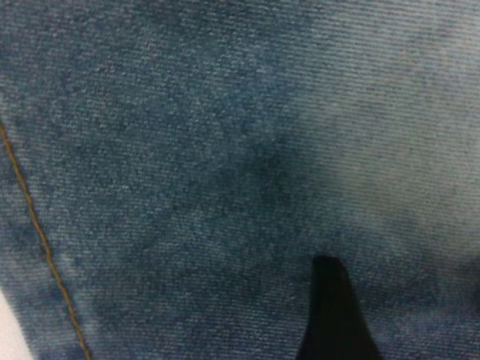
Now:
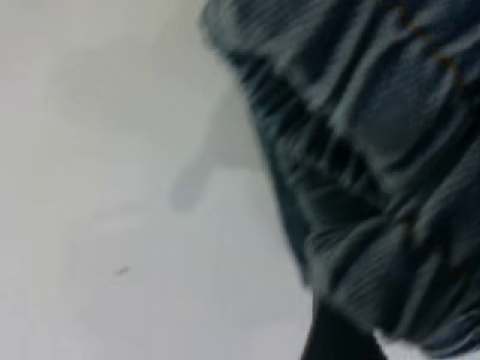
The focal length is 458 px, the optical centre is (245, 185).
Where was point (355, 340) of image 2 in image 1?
on the gripper
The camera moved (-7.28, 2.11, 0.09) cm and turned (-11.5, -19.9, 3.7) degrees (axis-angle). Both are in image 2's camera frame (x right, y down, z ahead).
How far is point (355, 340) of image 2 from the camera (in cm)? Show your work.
Match in image 1: it moves with the camera, so can't triangulate
Depth: about 8.7 cm
